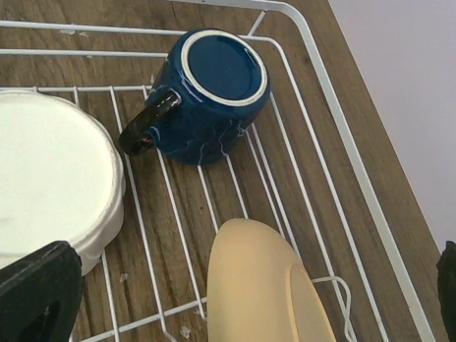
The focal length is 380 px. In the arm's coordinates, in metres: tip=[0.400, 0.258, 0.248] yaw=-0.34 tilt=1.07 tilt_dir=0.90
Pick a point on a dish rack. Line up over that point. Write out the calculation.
Dish rack: at (114, 336)
Spot straight below the gripper: (92, 321)
Offset right in the image ≈ 0.017 m
Offset up in the image ≈ -0.008 m
Image right, in the arm's axes = (cos(yaw), sin(yaw)) = (cos(-0.34), sin(-0.34)) = (0.943, -0.333)
Image up, in the arm's axes = (-sin(yaw), cos(yaw)) = (0.333, 0.943)
Move = offset right · image right + offset up · image up = 0.017 · (0.943, -0.333) + (-0.008) · (0.333, 0.943) = (0.013, -0.013) m
New position = tip + move = (0.400, 0.258) + (0.013, -0.013) = (0.413, 0.245) m
Length of the move = √(0.013² + (-0.013)²) = 0.018 m
Lined up already (within 0.02 m)? 0.018 < 0.02, so yes
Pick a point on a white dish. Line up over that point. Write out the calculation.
White dish: at (31, 167)
Spot straight below the gripper: (92, 321)
Offset right in the image ≈ -0.063 m
Offset up in the image ≈ 0.079 m
Image right, in the arm's axes = (cos(yaw), sin(yaw)) = (cos(-0.34), sin(-0.34)) = (0.943, -0.333)
Image up, in the arm's axes = (-sin(yaw), cos(yaw)) = (0.333, 0.943)
Move = offset right · image right + offset up · image up = -0.063 · (0.943, -0.333) + 0.079 · (0.333, 0.943) = (-0.033, 0.095) m
New position = tip + move = (0.400, 0.258) + (-0.033, 0.095) = (0.367, 0.353) m
Length of the move = √((-0.033)² + 0.095²) = 0.101 m
Lined up already (within 0.02 m)? 0.101 ≥ 0.02, so no
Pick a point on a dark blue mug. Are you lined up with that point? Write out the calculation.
Dark blue mug: at (210, 90)
Spot straight below the gripper: (92, 321)
Offset right in the image ≈ 0.032 m
Offset up in the image ≈ 0.144 m
Image right, in the arm's axes = (cos(yaw), sin(yaw)) = (cos(-0.34), sin(-0.34)) = (0.943, -0.333)
Image up, in the arm's axes = (-sin(yaw), cos(yaw)) = (0.333, 0.943)
Move = offset right · image right + offset up · image up = 0.032 · (0.943, -0.333) + 0.144 · (0.333, 0.943) = (0.078, 0.125) m
New position = tip + move = (0.400, 0.258) + (0.078, 0.125) = (0.478, 0.383) m
Length of the move = √(0.078² + 0.125²) = 0.147 m
Lined up (within 0.02 m)? 0.147 ≥ 0.02, so no
